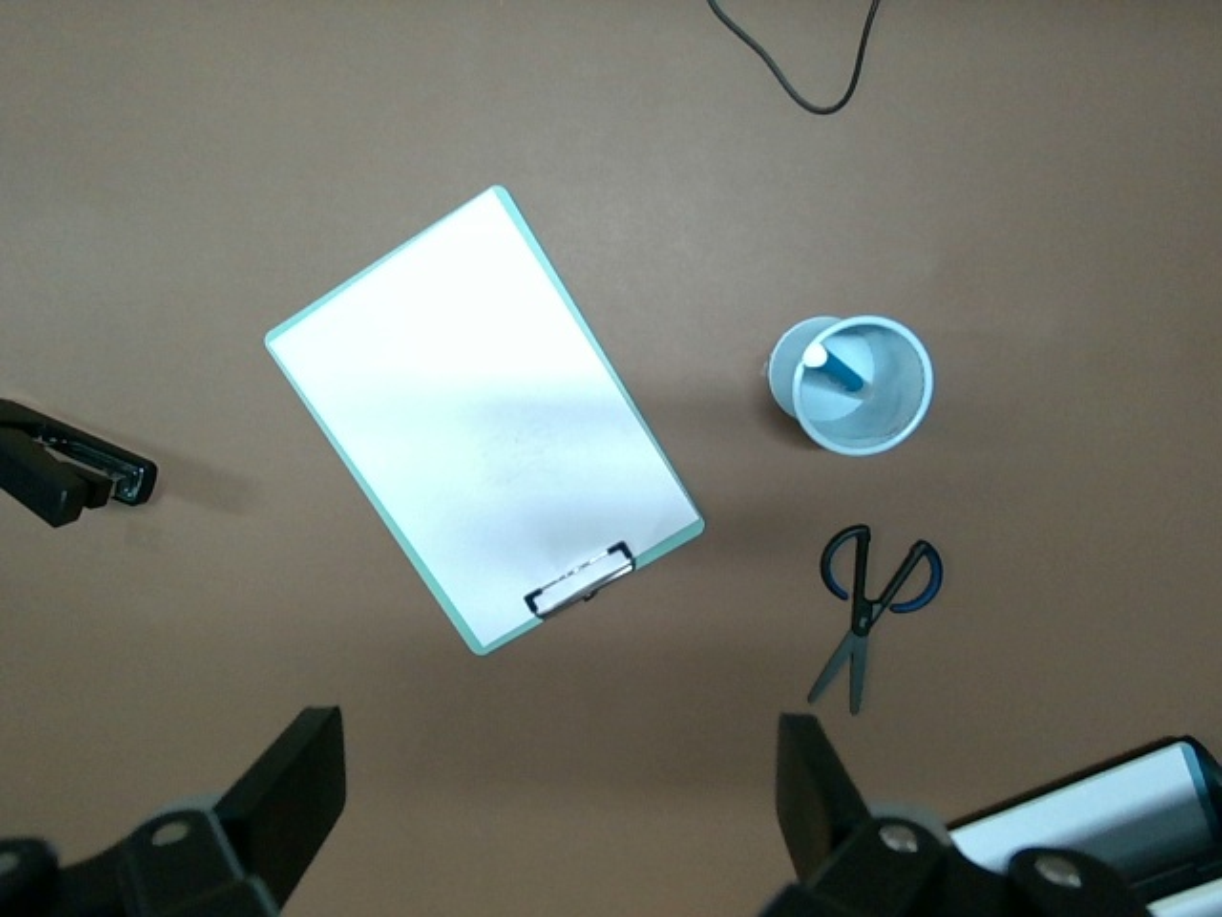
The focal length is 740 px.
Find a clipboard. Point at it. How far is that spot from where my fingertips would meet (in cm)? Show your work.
Where the fingertips would meet: pixel (566, 731), depth: about 16.4 cm
Clipboard: pixel (451, 371), depth: about 57.5 cm
Forward = object depth - fingertip depth = 57.5 - 16.4 = 41.1 cm
Right of the fingertips: about -11.7 cm
Down from the fingertips: about -13.0 cm
Straight-line distance = sqrt(forward^2 + right^2 + down^2) = sqrt(41.1^2 + (-11.7)^2 + (-13.0)^2) = 44.7 cm
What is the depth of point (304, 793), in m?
0.130
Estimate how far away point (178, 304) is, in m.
0.572
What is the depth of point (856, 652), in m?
0.610
